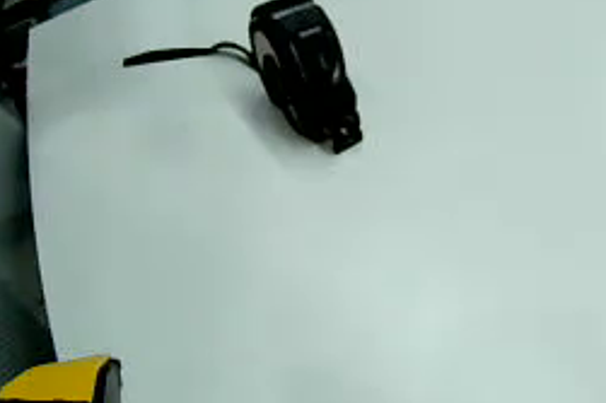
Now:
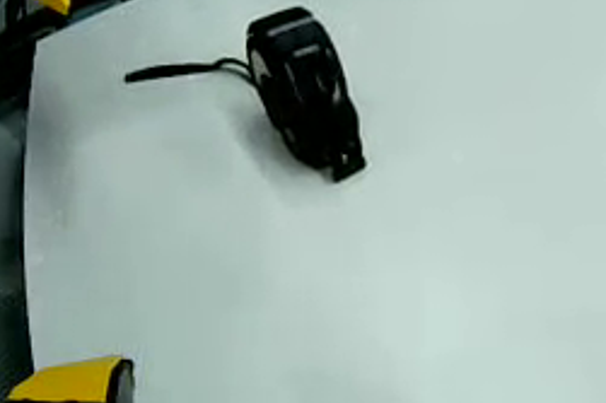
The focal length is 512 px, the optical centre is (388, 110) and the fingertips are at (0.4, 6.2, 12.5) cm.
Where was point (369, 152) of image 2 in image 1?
[365, 127]
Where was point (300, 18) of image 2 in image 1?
[302, 2]
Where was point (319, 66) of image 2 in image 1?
[322, 46]
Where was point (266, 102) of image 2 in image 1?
[267, 82]
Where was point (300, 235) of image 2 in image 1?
[299, 214]
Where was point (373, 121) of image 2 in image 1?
[368, 102]
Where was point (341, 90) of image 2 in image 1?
[340, 69]
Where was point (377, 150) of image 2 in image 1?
[373, 128]
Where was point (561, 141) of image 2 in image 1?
[544, 119]
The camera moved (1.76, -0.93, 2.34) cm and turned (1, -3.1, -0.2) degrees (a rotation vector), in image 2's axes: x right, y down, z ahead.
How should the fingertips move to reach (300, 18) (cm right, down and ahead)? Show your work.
Same point in image 1: (302, 2)
Lens distortion: small
Without the rotation = (302, 2) rotated by (-1, 3.1, 0.2) degrees = (331, 12)
Parallax in x = 331 - 300 = 31 px
Pixels from centre = 331 - 388 = -57 px
Depth = (focal length · move right - pixels from centre · move ahead) / parallax = (512 · 1.76 - (-57) · 2.34) / 31 = (901.12 - (-133.38)) / 31 = 1034.5 / 31 = 33.4 cm
Right of the camera ≈ -5.8 cm
Down from the camera ≈ -6.2 cm
From the fingertips = (right, down, depth) - fingertips = (-5.8, -6.2, 33.4) - (0.4, 6.2, 12.5) = (-6.2, -12.4, 20.9) cm
Between the fingers? no
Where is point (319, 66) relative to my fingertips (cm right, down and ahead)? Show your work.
Same point in image 1: (322, 46)
Lens distortion: small
Without the rotation = (322, 46) rotated by (-1, 3.1, 0.2) degrees = (350, 55)
Parallax in x = 350 - 319 = 31 px
Pixels from centre = 350 - 388 = -38 px
Depth = (focal length · move right - pixels from centre · move ahead) / parallax = (512 · 1.76 - (-38) · 2.34) / 31 = (901.12 - (-88.92)) / 31 = 990.04 / 31 = 31.9 cm
Right of the camera = (x - centre x) · depth / focal length = (319 - 388) · 31.9 / 512 = -4.3 cm
Down from the camera = (y - centre y) · depth / focal length = (66 - 110) · 31.9 / 512 = -2.7 cm
From the fingertips = (right, down, depth) - fingertips = (-4.3, -2.7, 31.9) - (0.4, 6.2, 12.5) = (-4.7, -8.9, 19.4) cm
Between the fingers? no
